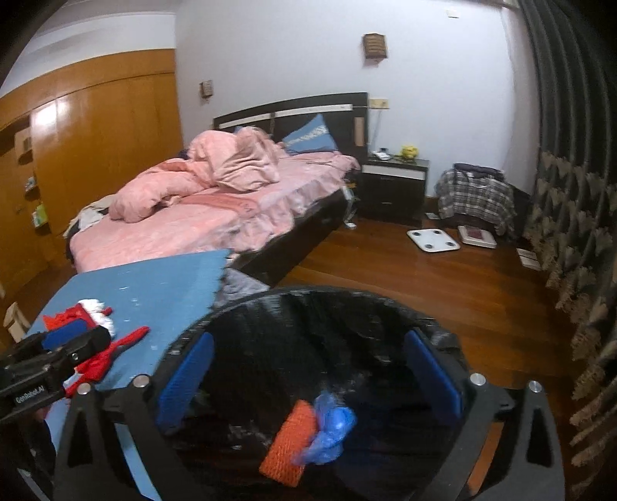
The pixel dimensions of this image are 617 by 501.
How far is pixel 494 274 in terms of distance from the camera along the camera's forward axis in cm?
109.5

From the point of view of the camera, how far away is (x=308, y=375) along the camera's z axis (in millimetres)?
343

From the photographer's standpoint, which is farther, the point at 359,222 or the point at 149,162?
the point at 149,162

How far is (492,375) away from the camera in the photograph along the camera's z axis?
612 millimetres

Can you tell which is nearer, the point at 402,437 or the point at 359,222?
the point at 402,437

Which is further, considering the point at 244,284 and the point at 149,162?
the point at 149,162

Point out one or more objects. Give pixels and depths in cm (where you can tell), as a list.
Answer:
- nightstand (397,185): 154.5 cm
- black-lined bin (246,308): 32.4 cm
- pink bed (201,223): 80.4 cm
- orange mesh (289,447)

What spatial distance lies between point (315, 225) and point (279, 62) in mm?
1872

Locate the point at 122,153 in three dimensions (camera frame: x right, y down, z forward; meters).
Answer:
(-2.472, -1.463, 2.169)

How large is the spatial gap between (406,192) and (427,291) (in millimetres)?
813

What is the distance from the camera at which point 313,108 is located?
1833mm

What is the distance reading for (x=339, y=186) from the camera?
155.4cm

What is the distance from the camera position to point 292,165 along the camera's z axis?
153.3cm

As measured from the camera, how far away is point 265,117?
6.924ft

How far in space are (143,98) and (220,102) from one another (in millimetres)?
1263

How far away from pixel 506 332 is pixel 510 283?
0.430 m

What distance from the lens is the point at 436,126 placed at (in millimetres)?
1457

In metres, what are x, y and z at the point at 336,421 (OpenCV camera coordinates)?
(0.036, 0.203, 0.255)
